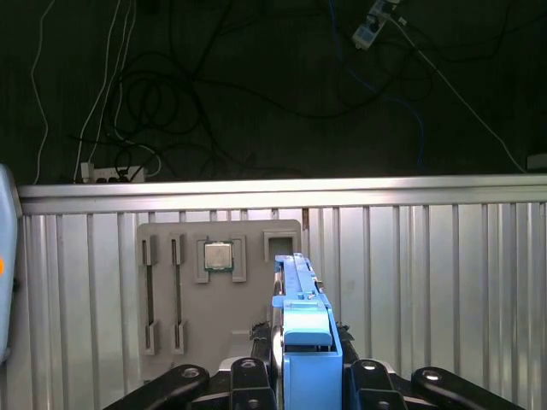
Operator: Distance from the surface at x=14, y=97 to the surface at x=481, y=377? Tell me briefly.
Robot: ~1.63 m
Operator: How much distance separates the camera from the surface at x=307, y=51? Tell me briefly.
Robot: Estimated at 1.25 m.
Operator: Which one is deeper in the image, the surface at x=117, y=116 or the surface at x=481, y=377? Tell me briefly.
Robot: The farther one is the surface at x=117, y=116.
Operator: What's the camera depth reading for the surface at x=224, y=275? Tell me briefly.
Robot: It's about 0.43 m away.
